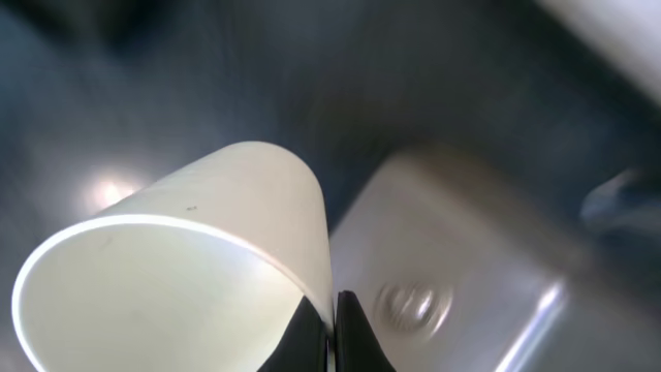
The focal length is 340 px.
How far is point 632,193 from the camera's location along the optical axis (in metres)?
0.36

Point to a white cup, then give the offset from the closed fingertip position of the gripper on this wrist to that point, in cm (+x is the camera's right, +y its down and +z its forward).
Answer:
(177, 271), offset (-4.9, -0.8, 1.1)

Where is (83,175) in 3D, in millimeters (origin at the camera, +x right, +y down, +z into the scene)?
(-219, -13, 299)

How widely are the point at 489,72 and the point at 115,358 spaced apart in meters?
0.37

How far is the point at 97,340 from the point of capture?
8.8cm

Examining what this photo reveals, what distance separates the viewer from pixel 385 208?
33.6 cm

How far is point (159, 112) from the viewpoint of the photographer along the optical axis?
0.30 m

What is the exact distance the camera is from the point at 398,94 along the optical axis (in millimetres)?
327

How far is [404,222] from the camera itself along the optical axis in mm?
340

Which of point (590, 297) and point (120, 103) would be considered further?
point (590, 297)

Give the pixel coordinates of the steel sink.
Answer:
(465, 311)

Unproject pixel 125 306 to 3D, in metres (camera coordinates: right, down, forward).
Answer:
(-0.058, 0.033, 0.095)

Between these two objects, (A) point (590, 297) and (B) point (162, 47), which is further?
(A) point (590, 297)

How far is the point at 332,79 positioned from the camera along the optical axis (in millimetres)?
319

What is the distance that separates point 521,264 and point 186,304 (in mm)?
361

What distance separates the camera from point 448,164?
1.115 ft

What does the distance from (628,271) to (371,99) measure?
0.35m

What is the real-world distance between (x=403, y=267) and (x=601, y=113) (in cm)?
26.5

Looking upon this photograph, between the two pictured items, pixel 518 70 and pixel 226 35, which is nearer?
pixel 226 35
